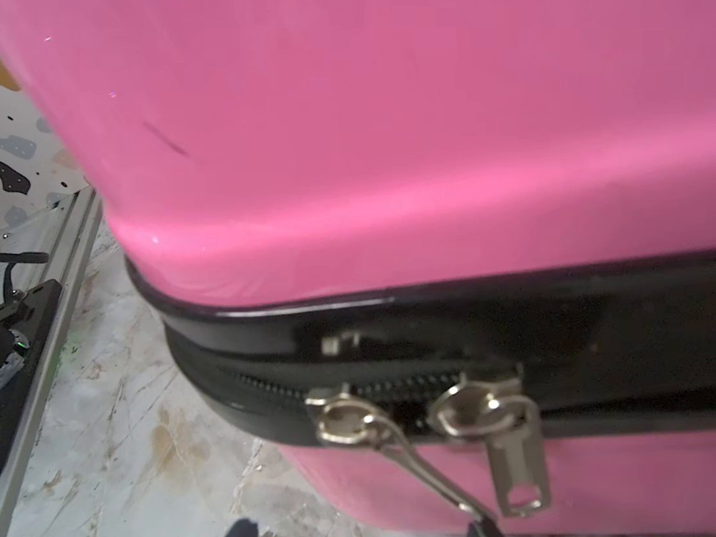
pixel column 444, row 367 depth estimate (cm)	7.1
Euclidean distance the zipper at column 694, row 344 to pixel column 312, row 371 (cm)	6.0
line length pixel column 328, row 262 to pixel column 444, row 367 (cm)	2.5
